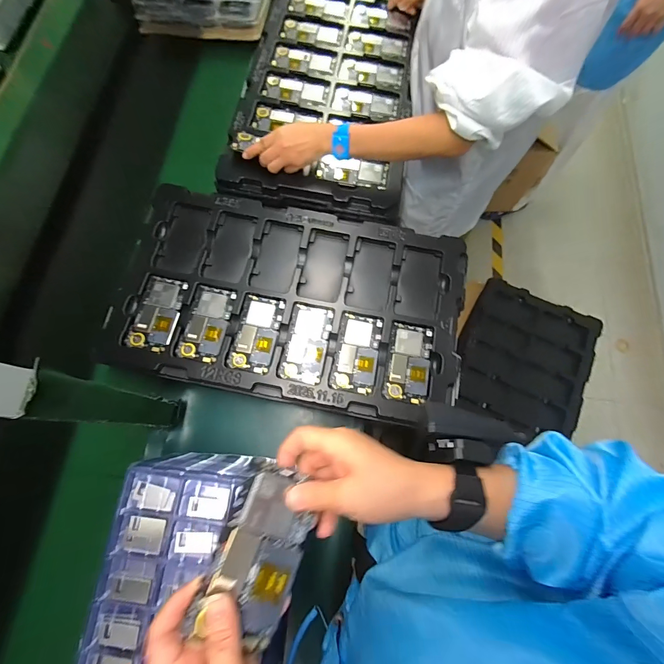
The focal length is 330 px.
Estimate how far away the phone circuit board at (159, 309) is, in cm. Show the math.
Edge pixels: (166, 278), (141, 348)
Actual size ≈ 12.2 cm
Size in pixels = √((166 - 141)² + (348 - 278)²) = 74 px
Depth = focal length · actual size / size in pixels = 330 · 12.2 / 74 = 54.4 cm
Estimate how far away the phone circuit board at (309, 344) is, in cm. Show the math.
Edge pixels: (314, 306), (297, 382)
Actual size ≈ 12.6 cm
Size in pixels = √((314 - 297)² + (382 - 306)²) = 78 px
Depth = focal length · actual size / size in pixels = 330 · 12.6 / 78 = 53.3 cm
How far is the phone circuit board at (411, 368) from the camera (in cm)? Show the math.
Edge pixels: (416, 326), (404, 401)
Actual size ≈ 12.3 cm
Size in pixels = √((416 - 404)² + (401 - 326)²) = 76 px
Depth = focal length · actual size / size in pixels = 330 · 12.3 / 76 = 53.4 cm
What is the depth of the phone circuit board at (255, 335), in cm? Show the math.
Edge pixels: (266, 298), (246, 371)
Actual size ≈ 12.4 cm
Size in pixels = √((266 - 246)² + (371 - 298)²) = 76 px
Depth = focal length · actual size / size in pixels = 330 · 12.4 / 76 = 53.8 cm
